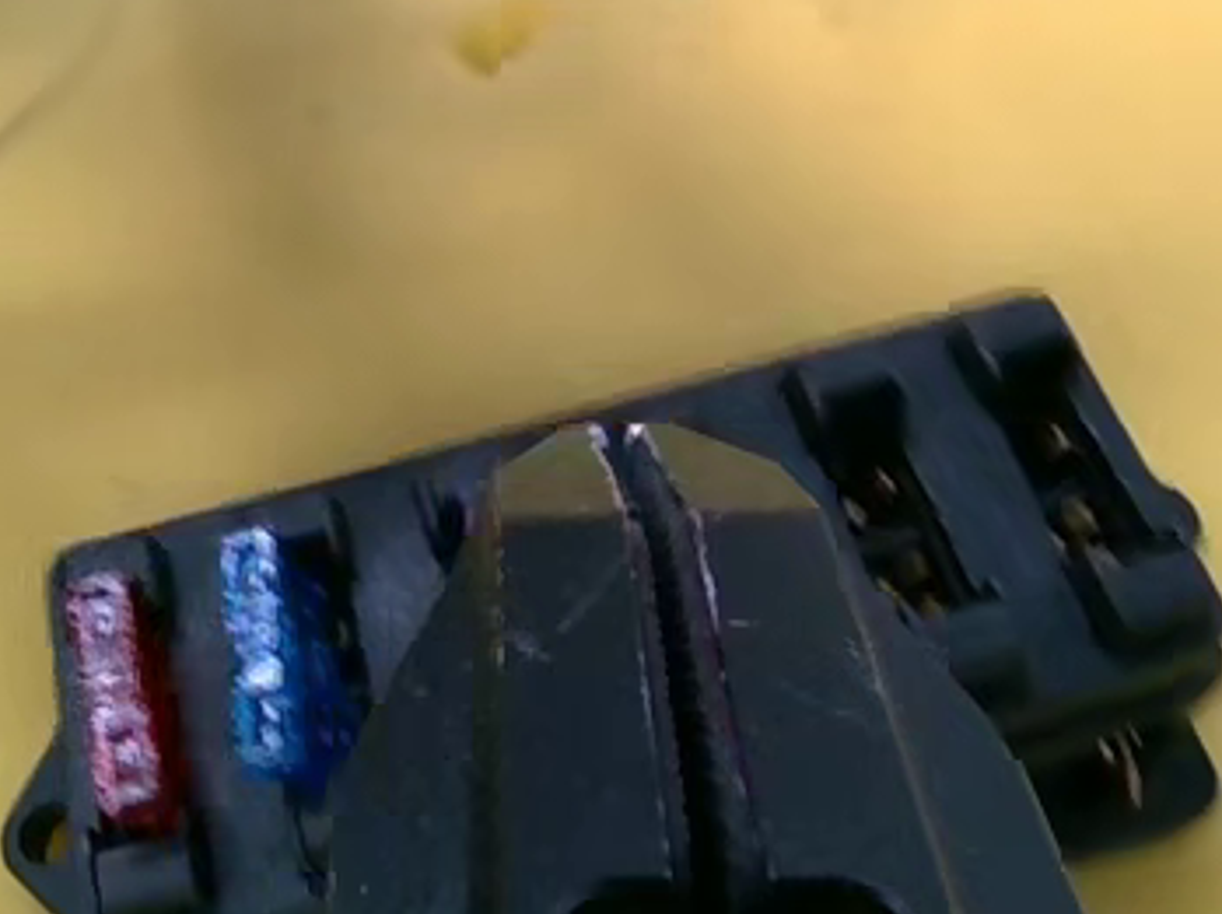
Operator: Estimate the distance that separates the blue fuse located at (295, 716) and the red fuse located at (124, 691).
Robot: approx. 1.4cm
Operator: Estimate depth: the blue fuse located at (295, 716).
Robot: approx. 10.3cm
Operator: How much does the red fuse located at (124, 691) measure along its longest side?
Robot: approx. 2.2cm
